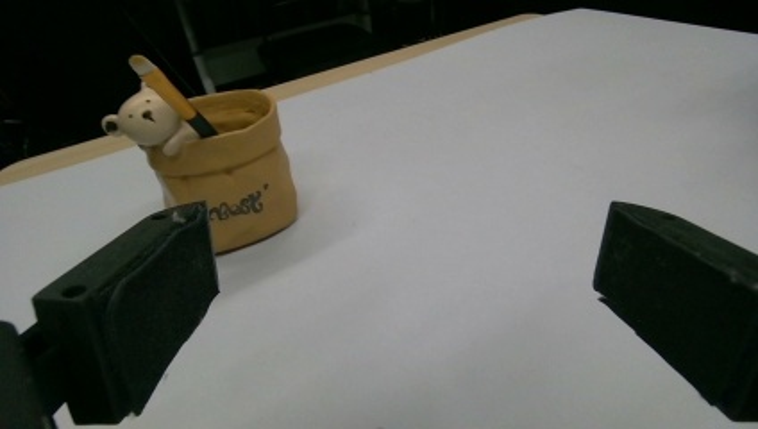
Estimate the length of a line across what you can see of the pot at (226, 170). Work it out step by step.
True size: about 9.8 cm
Edges: (203, 97), (238, 247)
Apparent size = sqrt((238 - 203)^2 + (247 - 97)^2) = 154 px
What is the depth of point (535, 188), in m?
0.270
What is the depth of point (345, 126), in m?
0.366
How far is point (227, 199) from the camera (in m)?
0.220
